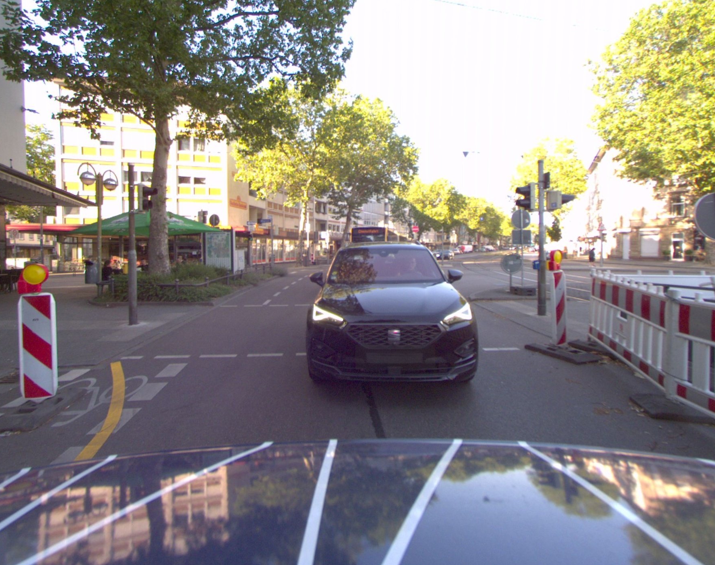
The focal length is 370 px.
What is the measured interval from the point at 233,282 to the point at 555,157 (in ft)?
171

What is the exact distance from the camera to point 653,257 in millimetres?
42458

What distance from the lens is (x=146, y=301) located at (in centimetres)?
1004

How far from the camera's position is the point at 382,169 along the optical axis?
3837 cm

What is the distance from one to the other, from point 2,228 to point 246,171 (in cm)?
1678

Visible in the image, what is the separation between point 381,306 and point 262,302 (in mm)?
7991

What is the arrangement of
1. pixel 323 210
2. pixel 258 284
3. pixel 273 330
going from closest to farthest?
pixel 273 330 → pixel 258 284 → pixel 323 210

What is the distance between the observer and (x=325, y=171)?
31.9 meters

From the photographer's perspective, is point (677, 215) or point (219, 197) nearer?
point (219, 197)

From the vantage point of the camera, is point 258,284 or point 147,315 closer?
point 147,315

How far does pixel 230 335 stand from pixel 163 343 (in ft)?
4.01

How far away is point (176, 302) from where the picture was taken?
10032 millimetres

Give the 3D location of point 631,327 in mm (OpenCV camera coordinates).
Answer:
(2953, 469, 4258)

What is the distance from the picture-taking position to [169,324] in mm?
8129

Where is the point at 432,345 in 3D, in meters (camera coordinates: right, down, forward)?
(0.66, 0.56, 3.44)

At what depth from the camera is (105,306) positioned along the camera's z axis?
9.90 metres

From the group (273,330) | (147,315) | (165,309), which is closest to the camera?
(273,330)

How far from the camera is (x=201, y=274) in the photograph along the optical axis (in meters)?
12.0

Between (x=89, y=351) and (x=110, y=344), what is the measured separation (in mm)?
408

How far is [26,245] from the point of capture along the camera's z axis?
53.6 metres

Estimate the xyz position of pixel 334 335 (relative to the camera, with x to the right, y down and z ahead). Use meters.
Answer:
(-0.25, 0.52, 3.68)

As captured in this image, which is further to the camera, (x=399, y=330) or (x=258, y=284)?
(x=258, y=284)

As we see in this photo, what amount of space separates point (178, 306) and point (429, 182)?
69.9 m
